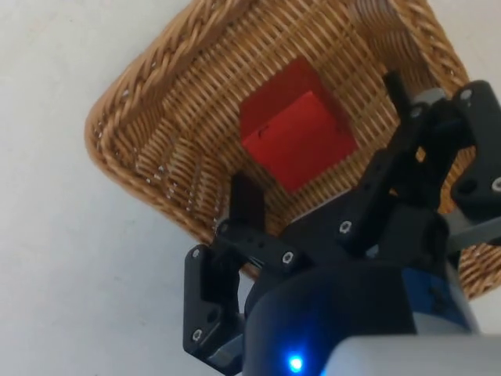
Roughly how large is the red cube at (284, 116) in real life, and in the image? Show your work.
Actual size ~ 6.7 cm
Edge pixels: (263, 85), (323, 171)
Size in the image = sqrt((323 - 263)**2 + (171 - 85)**2) = 105 px
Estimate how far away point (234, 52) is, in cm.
29.3
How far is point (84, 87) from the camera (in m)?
0.318
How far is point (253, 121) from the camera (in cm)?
27.7
